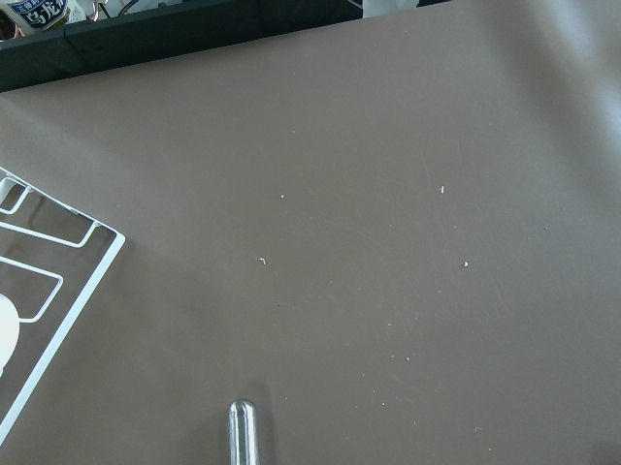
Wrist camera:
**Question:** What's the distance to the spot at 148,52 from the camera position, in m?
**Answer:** 0.456

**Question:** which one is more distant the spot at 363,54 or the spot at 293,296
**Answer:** spot at 363,54

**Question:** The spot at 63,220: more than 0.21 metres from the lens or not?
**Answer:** Yes

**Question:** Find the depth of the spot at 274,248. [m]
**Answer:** 0.404

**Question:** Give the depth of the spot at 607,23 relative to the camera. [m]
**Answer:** 0.459

